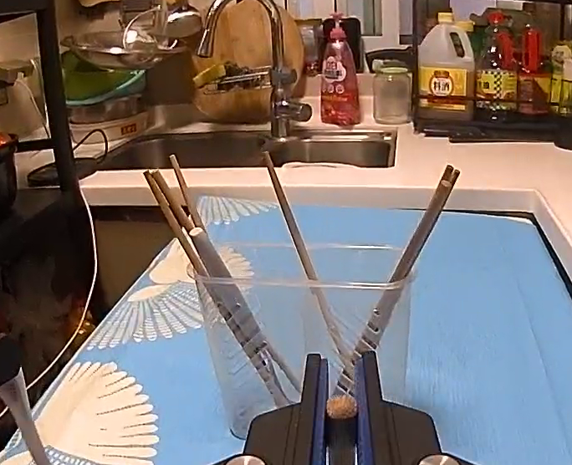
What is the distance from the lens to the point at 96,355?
0.520m

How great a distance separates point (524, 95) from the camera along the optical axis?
1084 mm

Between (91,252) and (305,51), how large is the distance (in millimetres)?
753

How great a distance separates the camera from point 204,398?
0.452 meters

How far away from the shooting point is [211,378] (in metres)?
0.478

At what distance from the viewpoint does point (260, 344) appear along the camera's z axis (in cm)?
36.5

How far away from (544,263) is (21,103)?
49.59 inches

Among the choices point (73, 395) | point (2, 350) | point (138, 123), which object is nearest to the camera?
point (2, 350)

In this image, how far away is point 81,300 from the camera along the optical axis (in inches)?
39.43

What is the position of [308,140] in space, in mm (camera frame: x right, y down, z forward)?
(54, -222, 1234)

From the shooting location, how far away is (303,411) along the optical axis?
3.82 inches

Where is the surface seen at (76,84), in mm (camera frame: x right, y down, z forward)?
(-551, -382, 1222)

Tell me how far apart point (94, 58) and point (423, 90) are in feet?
2.593

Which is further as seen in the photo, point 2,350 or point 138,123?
point 138,123

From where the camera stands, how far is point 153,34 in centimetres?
130.8

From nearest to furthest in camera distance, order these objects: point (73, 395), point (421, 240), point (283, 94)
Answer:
point (421, 240), point (73, 395), point (283, 94)

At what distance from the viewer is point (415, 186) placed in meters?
0.798

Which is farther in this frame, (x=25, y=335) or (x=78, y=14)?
(x=78, y=14)

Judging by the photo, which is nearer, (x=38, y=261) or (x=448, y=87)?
(x=38, y=261)

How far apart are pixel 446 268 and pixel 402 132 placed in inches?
23.87

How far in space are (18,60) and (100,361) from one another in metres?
0.953

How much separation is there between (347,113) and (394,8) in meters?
0.349

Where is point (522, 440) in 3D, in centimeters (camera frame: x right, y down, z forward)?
(18.8, 16.9, 36.0)
